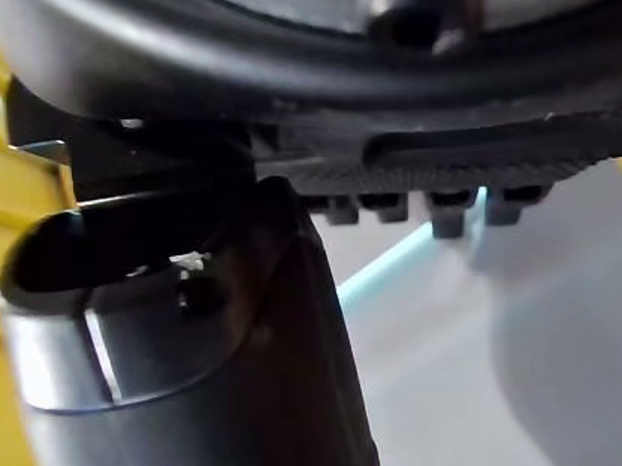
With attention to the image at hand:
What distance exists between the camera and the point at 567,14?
2.16 inches

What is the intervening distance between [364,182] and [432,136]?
19mm

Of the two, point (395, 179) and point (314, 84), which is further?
point (395, 179)

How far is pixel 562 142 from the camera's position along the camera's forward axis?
0.232 ft

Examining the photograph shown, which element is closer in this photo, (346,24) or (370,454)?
(346,24)

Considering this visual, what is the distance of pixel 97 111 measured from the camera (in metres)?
0.070

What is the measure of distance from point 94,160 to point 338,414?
0.055m

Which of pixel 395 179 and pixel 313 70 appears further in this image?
pixel 395 179

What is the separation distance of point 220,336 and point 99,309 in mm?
15

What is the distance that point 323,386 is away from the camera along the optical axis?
0.238 feet

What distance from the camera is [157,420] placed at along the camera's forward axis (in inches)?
2.44

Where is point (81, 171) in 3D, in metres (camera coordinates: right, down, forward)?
(-0.034, -0.009, 0.074)

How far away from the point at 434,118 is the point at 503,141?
18 mm

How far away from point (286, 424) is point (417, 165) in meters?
0.049

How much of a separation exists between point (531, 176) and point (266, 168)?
0.050 meters

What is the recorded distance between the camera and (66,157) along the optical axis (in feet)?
0.255

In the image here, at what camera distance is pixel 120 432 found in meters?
0.063

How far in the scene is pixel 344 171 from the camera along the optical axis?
84 millimetres

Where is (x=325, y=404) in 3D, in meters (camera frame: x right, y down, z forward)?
(0.002, 0.028, 0.072)

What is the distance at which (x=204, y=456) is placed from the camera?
0.204 ft

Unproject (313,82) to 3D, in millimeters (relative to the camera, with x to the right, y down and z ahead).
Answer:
(0, -19, 59)
